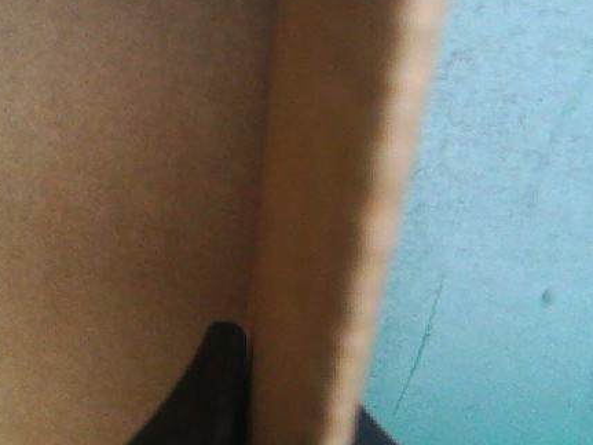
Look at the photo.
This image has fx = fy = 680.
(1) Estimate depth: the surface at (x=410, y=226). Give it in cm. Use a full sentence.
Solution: The surface at (x=410, y=226) has a depth from the camera of 20.2 cm.
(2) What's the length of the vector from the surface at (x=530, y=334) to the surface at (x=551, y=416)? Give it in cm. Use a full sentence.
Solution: The vector from the surface at (x=530, y=334) to the surface at (x=551, y=416) has a length of 2.6 cm.
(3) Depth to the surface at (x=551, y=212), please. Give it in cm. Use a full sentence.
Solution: The z-distance from the camera to the surface at (x=551, y=212) is 20.6 cm.
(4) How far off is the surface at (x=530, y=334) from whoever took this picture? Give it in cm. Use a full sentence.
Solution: Judging by eye, the surface at (x=530, y=334) is 21.1 cm from the camera.
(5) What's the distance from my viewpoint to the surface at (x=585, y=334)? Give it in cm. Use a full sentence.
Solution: The range from the camera to the surface at (x=585, y=334) is 21.2 cm.
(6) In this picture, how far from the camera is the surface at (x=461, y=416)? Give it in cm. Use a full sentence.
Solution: Relative to the camera, the surface at (x=461, y=416) sits at a depth of 21.2 cm.
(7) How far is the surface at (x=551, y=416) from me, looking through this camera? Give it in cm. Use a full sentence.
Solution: The camera depth at the surface at (x=551, y=416) is 21.5 cm.
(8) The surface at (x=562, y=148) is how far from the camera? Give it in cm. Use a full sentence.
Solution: The distance from the camera to the surface at (x=562, y=148) comes out to 20.4 cm.
